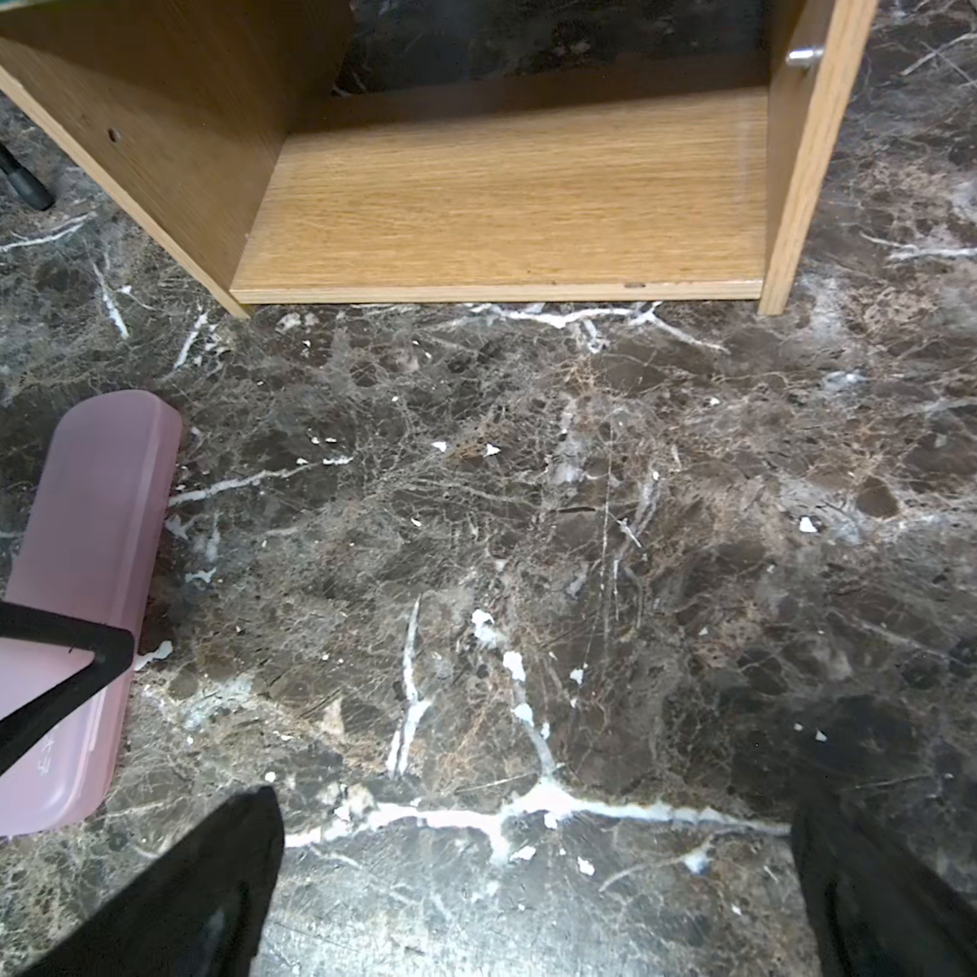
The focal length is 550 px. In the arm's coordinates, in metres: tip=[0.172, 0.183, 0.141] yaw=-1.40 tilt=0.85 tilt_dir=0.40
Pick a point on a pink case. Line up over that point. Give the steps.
Pink case: pixel (94, 523)
Spot straight below the gripper: (615, 761)
Offset right in the picture ~ -0.274 m
Offset up in the picture ~ 0.103 m
Picture right, in the arm's axes = (cos(yaw), sin(yaw)) = (cos(-1.40), sin(-1.40)) = (0.170, -0.985)
Picture up, in the arm's axes = (-sin(yaw), cos(yaw)) = (0.985, 0.170)
Move = offset right * picture right + offset up * picture up = -0.274 * (0.170, -0.985) + 0.103 * (0.985, 0.170) = (0.055, 0.287) m
Target = tip + move = (0.172, 0.183) + (0.055, 0.287) = (0.227, 0.470) m
Distance to move = sqrt(0.055**2 + 0.287**2) = 0.292 m
Lined up before moving (within 0.02 m)? 0.292 >= 0.02, so no
